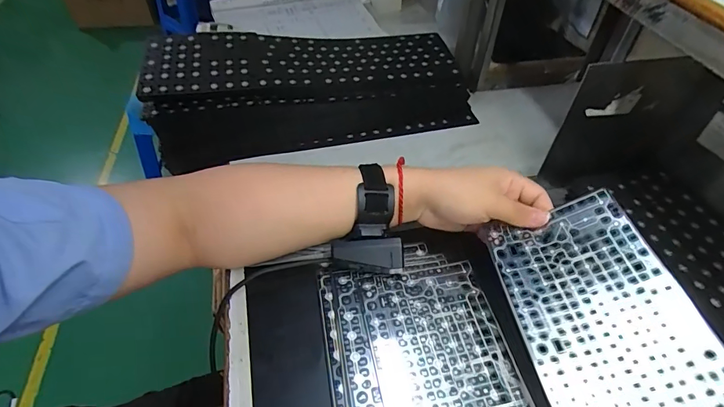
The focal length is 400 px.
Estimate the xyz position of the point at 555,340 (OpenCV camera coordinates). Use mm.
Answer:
(151, 107, 314)

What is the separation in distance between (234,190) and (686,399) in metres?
0.375

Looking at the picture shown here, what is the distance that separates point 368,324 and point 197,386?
358 millimetres

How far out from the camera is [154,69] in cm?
50.7

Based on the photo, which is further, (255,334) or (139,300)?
(139,300)

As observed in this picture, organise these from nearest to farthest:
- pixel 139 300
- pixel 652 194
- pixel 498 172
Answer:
1. pixel 498 172
2. pixel 652 194
3. pixel 139 300

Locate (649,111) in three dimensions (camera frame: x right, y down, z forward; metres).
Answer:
(0.317, -0.101, 0.443)

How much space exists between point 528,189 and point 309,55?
353 mm

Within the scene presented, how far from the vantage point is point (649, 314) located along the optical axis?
1.000 ft

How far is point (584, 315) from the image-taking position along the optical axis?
0.321 meters

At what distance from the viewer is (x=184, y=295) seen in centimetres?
70.7

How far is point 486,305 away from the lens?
15.13 inches

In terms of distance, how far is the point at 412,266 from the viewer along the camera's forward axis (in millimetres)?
412

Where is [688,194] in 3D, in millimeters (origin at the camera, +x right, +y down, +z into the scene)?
(381, -10, 468)

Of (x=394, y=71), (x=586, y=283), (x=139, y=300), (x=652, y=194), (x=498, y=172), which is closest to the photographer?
(x=586, y=283)

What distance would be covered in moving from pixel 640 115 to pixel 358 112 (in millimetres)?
332

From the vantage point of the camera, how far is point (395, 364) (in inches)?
13.52

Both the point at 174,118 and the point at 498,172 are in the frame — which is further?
the point at 174,118

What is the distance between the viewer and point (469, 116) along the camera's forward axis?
59.2cm

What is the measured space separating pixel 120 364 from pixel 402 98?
67.3 centimetres

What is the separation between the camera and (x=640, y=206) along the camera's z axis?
0.448 m

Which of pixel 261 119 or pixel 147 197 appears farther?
pixel 261 119

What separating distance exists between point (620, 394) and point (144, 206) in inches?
15.74
